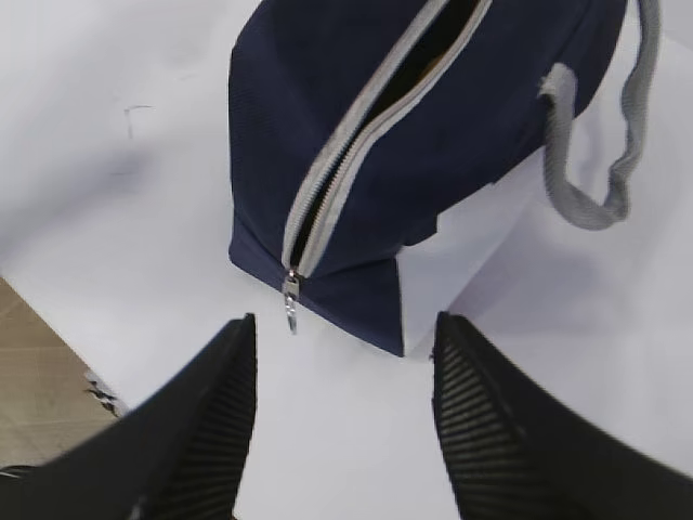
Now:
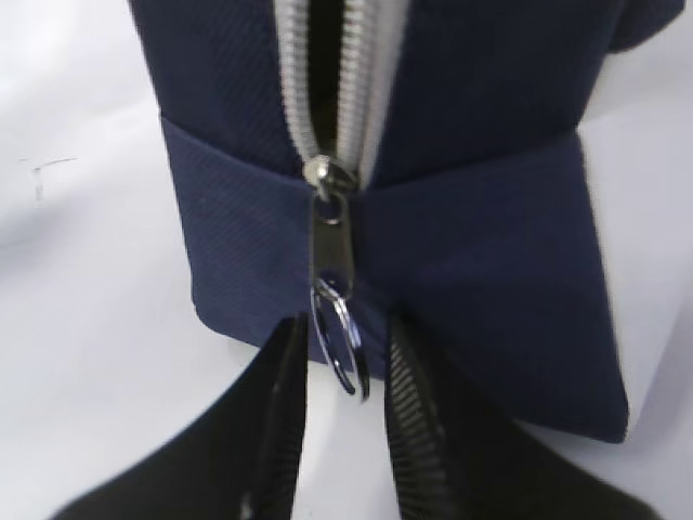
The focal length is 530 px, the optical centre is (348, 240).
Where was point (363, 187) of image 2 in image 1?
[304, 278]
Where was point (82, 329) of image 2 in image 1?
[164, 245]
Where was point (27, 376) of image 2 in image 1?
[136, 266]
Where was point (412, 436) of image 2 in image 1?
on the gripper
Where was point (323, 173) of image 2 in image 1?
[291, 274]
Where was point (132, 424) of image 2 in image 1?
[191, 305]
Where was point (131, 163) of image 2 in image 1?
[191, 122]
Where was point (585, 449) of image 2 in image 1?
[392, 362]
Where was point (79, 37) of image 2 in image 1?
out of view
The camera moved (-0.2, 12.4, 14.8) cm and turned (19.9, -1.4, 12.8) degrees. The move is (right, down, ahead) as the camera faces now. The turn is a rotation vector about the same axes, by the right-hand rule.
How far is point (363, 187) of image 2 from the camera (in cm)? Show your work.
Same point in image 1: (304, 278)
Lens distortion: small
Without the rotation = (304, 278) rotated by (-19.9, 1.4, -12.8) degrees = (346, 483)
Shift in y = 483 - 187 = 296 px
Pixels from centre = 483 - 240 = 243 px
Depth = (focal length · move down - pixels from centre · move ahead) / shift = (530 · 12.4 - 243 · 14.8) / 296 = (6572 - 3596.4) / 296 = 2975.6 / 296 = 10.1 cm
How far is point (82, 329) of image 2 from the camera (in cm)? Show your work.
Same point in image 1: (164, 245)
Lens distortion: small
Without the rotation = (164, 245) rotated by (-19.9, 1.4, -12.8) degrees = (192, 479)
Shift in y = 479 - 329 = 150 px
Pixels from centre = 479 - 240 = 239 px
Depth = (focal length · move down - pixels from centre · move ahead) / shift = (530 · 12.4 - 239 · 14.8) / 150 = (6572 - 3537.2) / 150 = 3034.8 / 150 = 20.2 cm
